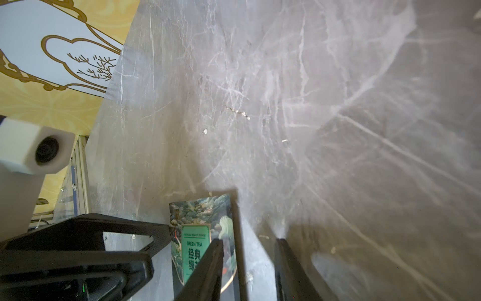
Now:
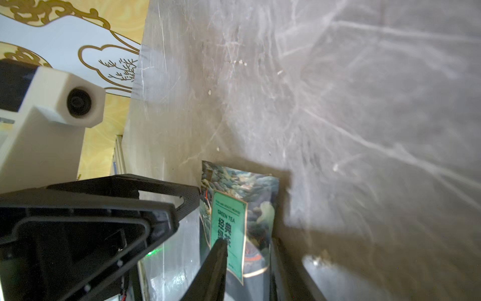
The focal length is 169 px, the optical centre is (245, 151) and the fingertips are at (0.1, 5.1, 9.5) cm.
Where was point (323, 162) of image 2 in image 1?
[322, 241]
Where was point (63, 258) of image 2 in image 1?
out of view
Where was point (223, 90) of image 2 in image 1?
[221, 135]
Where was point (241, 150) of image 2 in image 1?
[237, 203]
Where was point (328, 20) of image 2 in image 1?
[335, 111]
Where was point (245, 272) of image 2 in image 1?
out of view
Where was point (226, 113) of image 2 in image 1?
[223, 160]
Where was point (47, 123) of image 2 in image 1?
[8, 172]
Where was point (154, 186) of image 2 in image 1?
[122, 227]
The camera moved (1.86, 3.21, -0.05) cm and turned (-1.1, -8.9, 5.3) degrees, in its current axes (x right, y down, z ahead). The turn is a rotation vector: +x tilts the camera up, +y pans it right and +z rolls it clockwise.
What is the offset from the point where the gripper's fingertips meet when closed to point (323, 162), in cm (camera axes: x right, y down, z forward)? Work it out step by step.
Match in image 1: (322, 241)
Lens distortion: small, but non-square pixels can throw off triangulation
Depth by eye ≈ 8.0 cm
Right of the camera = (x − centre x) × depth / focal length = (323 − 245) × 8.0 / 169 = 3.7 cm
Down from the camera = (y − centre y) × depth / focal length = (162 − 151) × 8.0 / 169 = 0.5 cm
Offset = (right, down, depth) − fingertips = (3.7, 0.5, 8.0) − (0.1, 5.1, 9.5) = (3.6, -4.6, -1.5) cm
Would closing now pinch that exact spot? no
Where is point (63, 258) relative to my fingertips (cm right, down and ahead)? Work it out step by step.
Match in image 1: out of view, so can't triangulate
Depth by eye ≈ 9.6 cm
Right of the camera ≈ -10.3 cm
Down from the camera ≈ 5.6 cm
Offset = (right, down, depth) − fingertips = (-10.3, 5.6, 9.6) − (0.1, 5.1, 9.5) = (-10.4, 0.5, 0.1) cm
Would closing now pinch that exact spot? no
